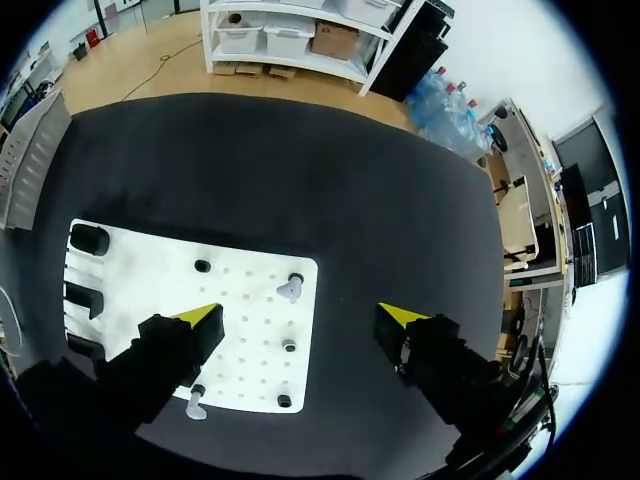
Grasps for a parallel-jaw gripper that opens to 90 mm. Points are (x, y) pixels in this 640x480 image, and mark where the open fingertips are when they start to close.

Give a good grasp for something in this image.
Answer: [[279, 308], [292, 264]]

